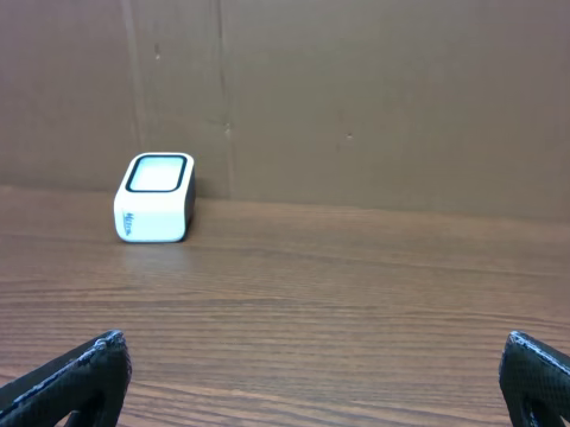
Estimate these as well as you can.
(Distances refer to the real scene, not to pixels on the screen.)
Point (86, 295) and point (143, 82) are 13.6 in apart.
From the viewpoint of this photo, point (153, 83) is 23.9 in away.
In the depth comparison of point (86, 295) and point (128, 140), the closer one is point (86, 295).
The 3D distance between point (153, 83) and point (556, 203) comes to 25.9 in.
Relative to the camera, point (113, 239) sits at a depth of 21.1 in.
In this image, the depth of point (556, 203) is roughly 22.6 in.
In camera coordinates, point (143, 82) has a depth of 24.0 in.
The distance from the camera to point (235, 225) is 22.5 in.
